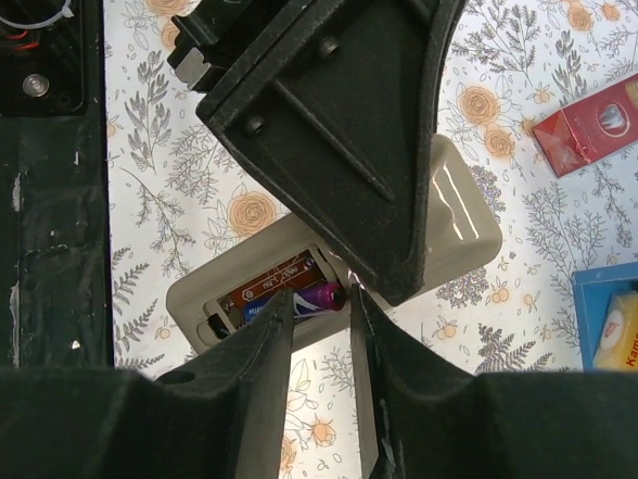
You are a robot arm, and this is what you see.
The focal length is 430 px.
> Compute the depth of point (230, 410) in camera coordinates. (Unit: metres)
0.055m.
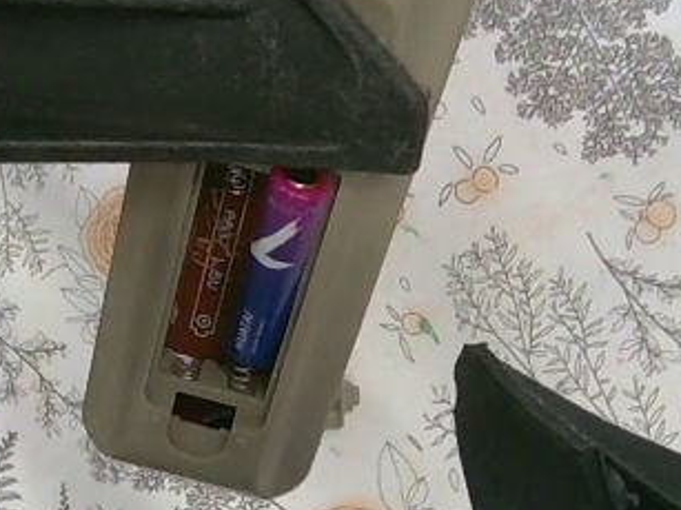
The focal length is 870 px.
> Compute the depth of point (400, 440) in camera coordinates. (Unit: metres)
0.319m.
